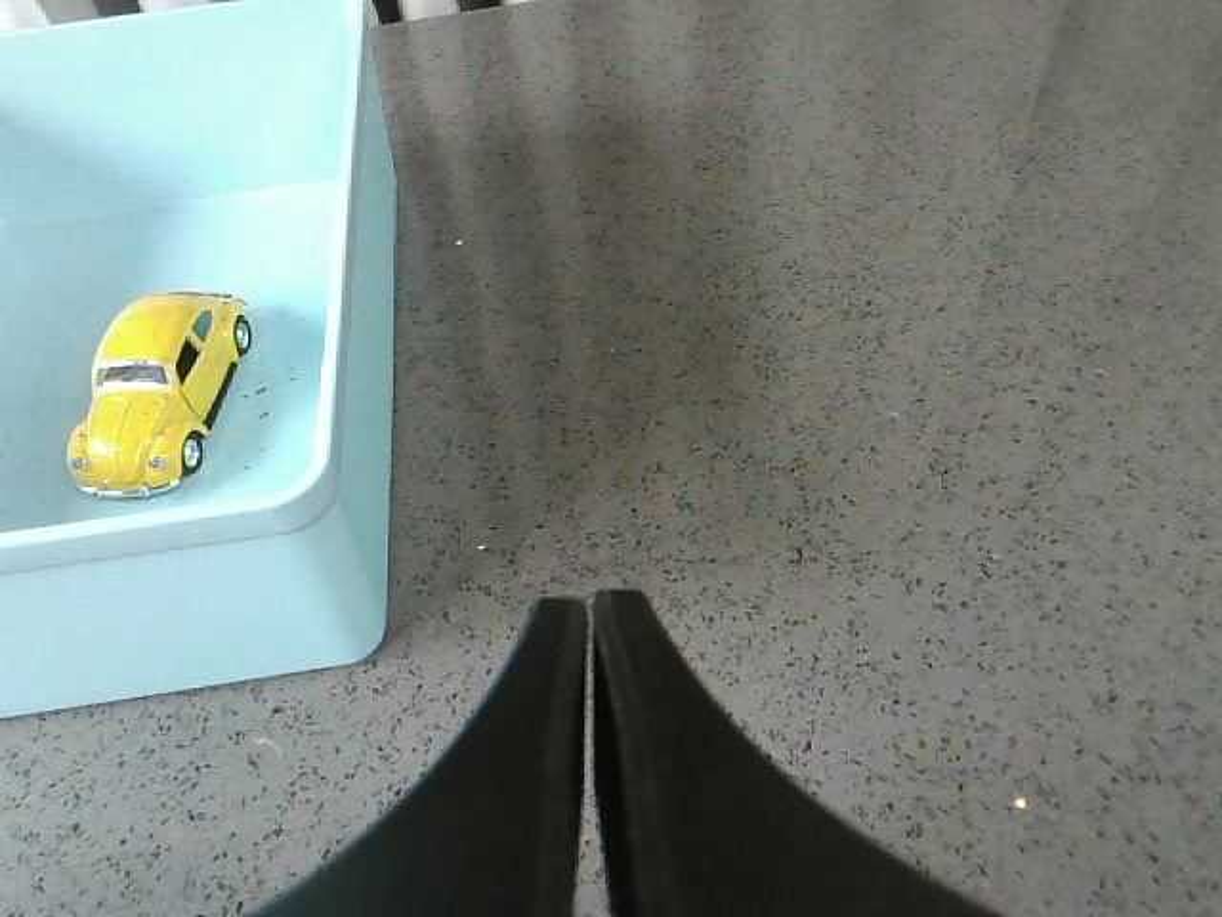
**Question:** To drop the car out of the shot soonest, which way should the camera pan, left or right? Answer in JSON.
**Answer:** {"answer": "right"}

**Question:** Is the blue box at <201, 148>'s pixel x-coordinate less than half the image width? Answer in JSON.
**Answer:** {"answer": "yes"}

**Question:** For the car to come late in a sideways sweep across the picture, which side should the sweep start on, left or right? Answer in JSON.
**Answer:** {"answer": "right"}

